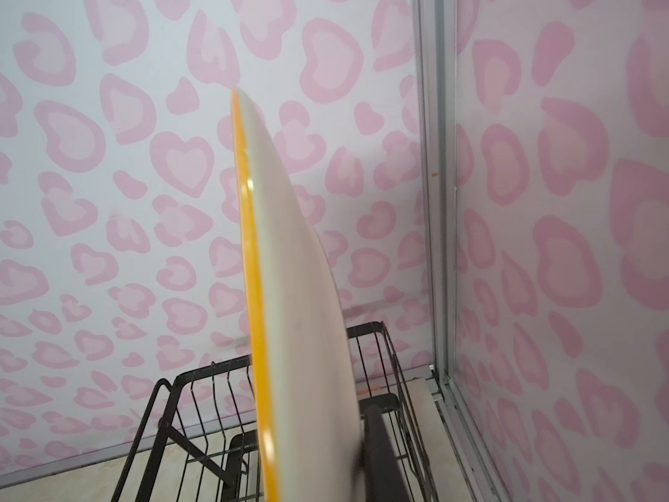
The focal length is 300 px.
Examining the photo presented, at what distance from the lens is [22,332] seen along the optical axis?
0.464 meters

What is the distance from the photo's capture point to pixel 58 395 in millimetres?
538

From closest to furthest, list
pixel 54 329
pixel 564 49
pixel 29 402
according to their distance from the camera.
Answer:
pixel 564 49 < pixel 54 329 < pixel 29 402

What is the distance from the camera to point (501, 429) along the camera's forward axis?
1.413ft

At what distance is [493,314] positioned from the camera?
373 millimetres

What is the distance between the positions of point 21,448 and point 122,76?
2.382 ft

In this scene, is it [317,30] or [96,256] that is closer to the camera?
[317,30]

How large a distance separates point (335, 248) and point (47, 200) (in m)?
0.367

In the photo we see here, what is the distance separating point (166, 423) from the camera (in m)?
0.339

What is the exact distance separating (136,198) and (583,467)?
0.547 metres

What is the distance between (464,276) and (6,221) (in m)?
0.603

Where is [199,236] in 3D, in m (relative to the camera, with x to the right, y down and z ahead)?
(-0.185, -0.018, 0.417)

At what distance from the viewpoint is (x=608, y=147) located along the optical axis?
7.04 inches

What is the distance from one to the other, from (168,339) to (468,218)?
0.491 m

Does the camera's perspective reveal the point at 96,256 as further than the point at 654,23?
Yes

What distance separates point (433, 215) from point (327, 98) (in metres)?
0.192

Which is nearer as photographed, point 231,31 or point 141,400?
point 231,31

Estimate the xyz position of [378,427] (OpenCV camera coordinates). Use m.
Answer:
(0.012, 0.045, 0.082)

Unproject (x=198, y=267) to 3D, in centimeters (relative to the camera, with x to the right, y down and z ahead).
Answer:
(-19.7, 2.4, 44.2)

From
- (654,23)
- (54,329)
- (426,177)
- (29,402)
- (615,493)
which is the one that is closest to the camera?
(654,23)

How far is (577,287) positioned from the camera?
22.9cm

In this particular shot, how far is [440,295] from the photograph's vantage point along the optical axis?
478 millimetres

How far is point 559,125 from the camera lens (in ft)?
0.686
